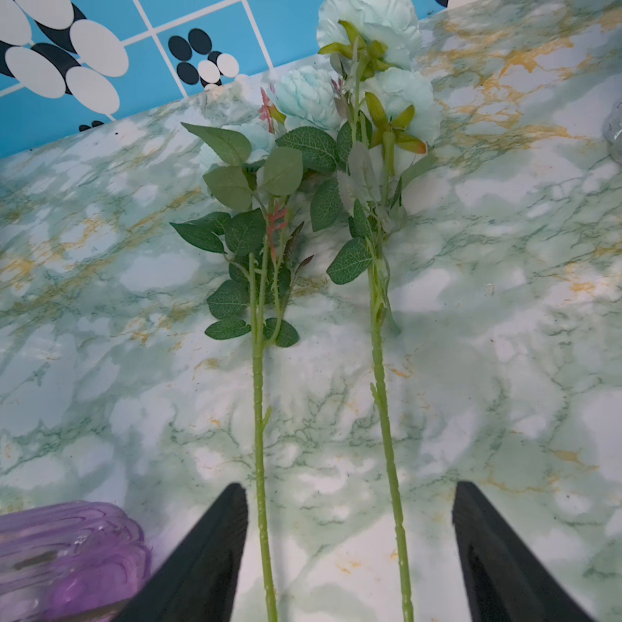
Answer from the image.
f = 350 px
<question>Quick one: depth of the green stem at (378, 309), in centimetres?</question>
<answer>I'd estimate 21.8 centimetres.</answer>
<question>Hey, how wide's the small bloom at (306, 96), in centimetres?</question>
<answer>Roughly 4.6 centimetres.</answer>
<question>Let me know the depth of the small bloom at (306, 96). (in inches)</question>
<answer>It's 10.7 inches away.</answer>
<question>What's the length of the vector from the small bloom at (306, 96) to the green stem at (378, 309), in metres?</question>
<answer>0.172 metres or so.</answer>
